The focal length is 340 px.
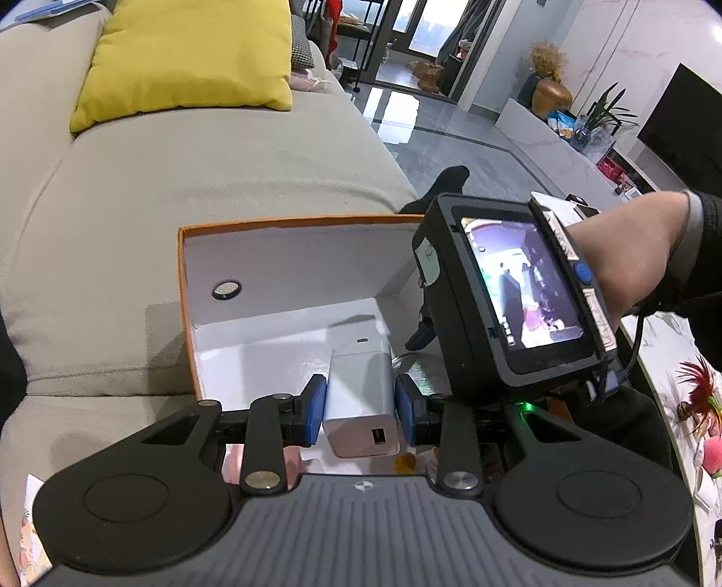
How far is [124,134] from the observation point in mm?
391

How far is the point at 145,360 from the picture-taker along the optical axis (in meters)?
0.231

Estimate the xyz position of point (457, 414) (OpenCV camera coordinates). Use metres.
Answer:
(0.027, 0.030, 0.091)

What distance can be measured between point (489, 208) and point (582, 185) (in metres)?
2.320

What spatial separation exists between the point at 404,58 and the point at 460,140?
178.8cm

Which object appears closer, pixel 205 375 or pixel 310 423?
pixel 310 423

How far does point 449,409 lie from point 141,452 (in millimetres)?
83

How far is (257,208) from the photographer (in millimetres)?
360

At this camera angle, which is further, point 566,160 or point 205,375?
point 566,160

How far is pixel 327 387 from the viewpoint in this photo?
0.138m

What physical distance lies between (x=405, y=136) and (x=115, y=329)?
1831mm

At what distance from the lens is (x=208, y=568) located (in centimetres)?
3.8

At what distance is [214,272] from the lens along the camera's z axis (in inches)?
8.31

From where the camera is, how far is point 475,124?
7.384 ft

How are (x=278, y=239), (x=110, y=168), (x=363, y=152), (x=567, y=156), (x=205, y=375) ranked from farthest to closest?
(x=567, y=156), (x=363, y=152), (x=110, y=168), (x=205, y=375), (x=278, y=239)

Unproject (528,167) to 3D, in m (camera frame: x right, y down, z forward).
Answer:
(1.151, -0.981, 2.024)

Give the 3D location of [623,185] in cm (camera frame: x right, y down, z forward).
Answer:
(174.6, -82.9, 167.4)

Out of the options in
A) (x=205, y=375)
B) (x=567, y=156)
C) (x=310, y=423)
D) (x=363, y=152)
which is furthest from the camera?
(x=567, y=156)

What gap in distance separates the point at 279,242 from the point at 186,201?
0.207m

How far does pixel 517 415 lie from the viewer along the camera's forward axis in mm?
86

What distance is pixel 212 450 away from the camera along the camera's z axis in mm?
77

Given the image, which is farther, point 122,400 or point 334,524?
point 122,400

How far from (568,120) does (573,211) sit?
6.141ft
